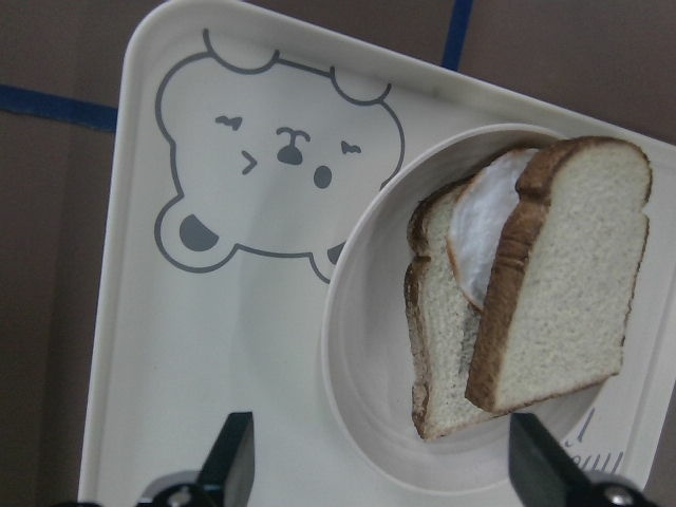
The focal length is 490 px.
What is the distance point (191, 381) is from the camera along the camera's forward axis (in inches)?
8.80

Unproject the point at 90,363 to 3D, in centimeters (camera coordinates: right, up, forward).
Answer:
(-10.6, -4.6, 20.7)

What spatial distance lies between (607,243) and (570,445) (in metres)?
0.163

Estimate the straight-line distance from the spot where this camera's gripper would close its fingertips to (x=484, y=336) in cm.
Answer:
9.8

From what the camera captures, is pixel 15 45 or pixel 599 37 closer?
pixel 15 45

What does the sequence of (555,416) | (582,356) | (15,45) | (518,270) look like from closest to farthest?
(15,45), (518,270), (582,356), (555,416)

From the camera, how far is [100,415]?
208 millimetres

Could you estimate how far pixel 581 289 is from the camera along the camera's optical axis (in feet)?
0.819

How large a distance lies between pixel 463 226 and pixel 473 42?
0.095 m

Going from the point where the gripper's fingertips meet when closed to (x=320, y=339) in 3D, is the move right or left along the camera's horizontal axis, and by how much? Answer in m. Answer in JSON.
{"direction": "left", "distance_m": 0.023}

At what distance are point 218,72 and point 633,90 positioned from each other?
0.822 ft

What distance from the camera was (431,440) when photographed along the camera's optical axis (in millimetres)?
287

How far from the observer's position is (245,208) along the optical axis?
0.219 m

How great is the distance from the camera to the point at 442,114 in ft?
0.816

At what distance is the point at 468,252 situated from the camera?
24.7 cm

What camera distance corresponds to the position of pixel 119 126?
18.9cm

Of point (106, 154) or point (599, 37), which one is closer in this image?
point (106, 154)

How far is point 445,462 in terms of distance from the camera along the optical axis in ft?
0.961

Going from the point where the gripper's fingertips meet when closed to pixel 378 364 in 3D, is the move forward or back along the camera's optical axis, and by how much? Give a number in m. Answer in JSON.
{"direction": "forward", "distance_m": 0.102}

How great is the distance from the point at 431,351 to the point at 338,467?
8.1 cm

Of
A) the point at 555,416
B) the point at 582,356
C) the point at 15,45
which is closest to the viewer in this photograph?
the point at 15,45

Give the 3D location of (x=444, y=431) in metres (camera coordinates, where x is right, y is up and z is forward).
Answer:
(0.057, -0.097, 0.269)

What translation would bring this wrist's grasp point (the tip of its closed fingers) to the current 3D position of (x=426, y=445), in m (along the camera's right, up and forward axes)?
(0.037, -0.053, 0.125)

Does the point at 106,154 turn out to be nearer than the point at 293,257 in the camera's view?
Yes

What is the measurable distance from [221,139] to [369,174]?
7.2 cm

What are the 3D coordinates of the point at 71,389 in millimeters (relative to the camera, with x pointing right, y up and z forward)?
(-113, -56, 206)

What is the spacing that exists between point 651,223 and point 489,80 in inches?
6.30
